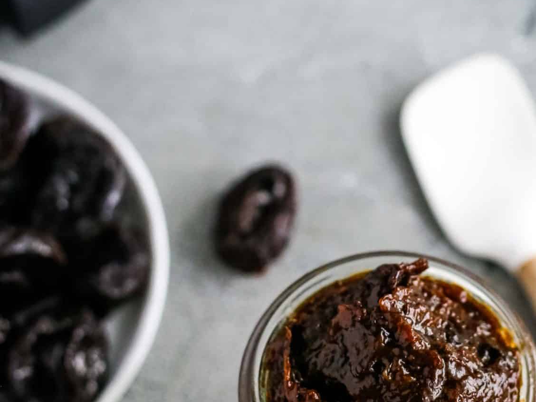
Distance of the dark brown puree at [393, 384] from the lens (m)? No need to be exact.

Looks like 0.41 meters.

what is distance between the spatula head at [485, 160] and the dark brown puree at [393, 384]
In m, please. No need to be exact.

roughly 0.14 meters

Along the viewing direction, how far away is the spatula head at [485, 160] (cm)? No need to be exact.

Maybe 54 centimeters.

